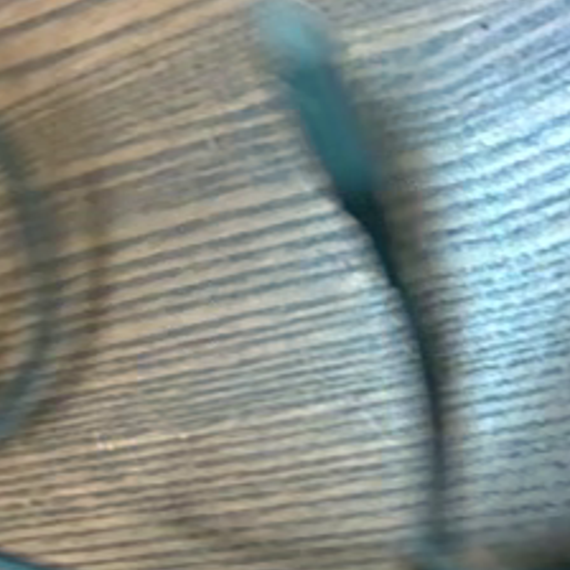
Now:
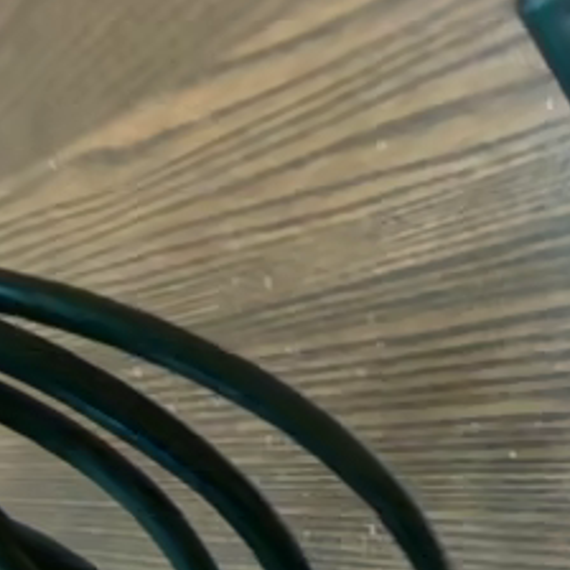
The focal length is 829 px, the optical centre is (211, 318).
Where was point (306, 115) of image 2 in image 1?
out of view
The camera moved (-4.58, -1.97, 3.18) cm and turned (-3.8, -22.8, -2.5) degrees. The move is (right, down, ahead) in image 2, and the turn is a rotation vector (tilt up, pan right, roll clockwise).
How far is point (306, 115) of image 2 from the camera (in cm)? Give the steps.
Match in image 1: out of view, so can't triangulate
Depth ≈ 21.4 cm
